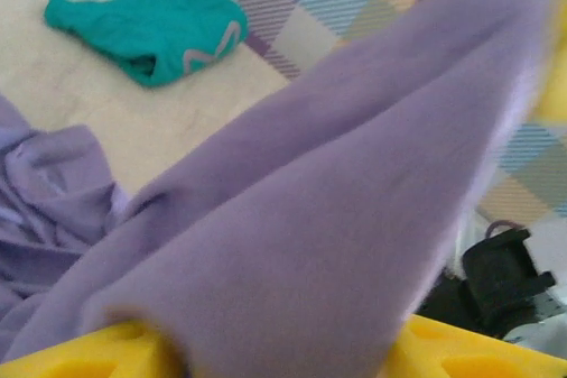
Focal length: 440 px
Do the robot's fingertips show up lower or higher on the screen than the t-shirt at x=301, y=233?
lower
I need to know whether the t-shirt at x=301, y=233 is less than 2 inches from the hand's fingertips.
yep
